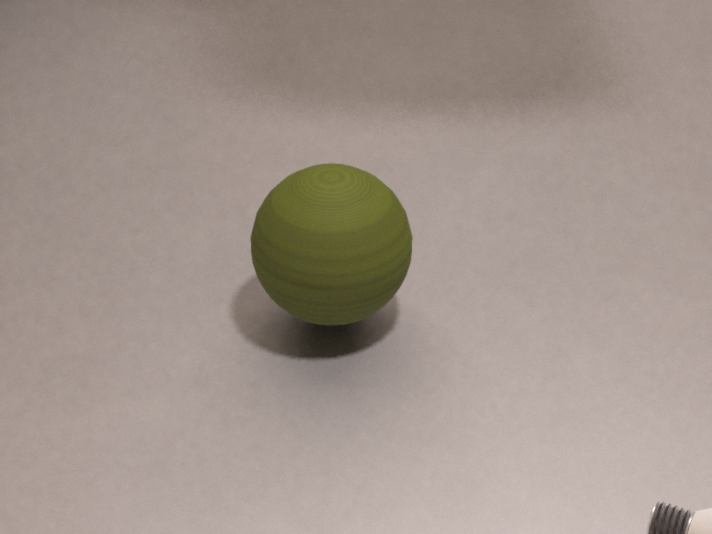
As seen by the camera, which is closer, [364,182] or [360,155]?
[364,182]

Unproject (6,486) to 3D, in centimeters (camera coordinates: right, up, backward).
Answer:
(-11.0, -6.9, -53.0)

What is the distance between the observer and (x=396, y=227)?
574 millimetres

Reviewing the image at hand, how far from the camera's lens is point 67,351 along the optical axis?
0.586 meters

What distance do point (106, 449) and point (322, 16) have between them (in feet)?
1.025

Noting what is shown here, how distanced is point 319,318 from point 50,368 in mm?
94

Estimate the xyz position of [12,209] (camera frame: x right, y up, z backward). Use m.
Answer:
(-0.134, 0.022, -0.658)

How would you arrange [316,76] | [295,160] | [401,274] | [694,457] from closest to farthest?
[694,457], [401,274], [295,160], [316,76]

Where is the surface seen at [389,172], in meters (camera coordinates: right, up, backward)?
(0.014, 0.038, -0.683)

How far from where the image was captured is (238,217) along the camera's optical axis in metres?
0.655

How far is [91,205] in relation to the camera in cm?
66.1

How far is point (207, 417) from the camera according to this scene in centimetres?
55.8

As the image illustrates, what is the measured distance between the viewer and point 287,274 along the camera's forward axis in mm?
569

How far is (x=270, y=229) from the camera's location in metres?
0.572

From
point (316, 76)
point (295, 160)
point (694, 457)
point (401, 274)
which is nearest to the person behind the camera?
point (694, 457)

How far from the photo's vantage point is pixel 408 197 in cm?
66.8

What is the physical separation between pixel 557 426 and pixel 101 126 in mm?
258

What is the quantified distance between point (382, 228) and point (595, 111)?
189mm

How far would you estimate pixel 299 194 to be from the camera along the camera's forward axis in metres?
0.570

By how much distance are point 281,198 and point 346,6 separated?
25.1cm

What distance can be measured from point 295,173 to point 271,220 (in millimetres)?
22

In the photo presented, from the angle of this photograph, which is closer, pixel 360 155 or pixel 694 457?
pixel 694 457

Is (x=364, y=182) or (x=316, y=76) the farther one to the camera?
(x=316, y=76)
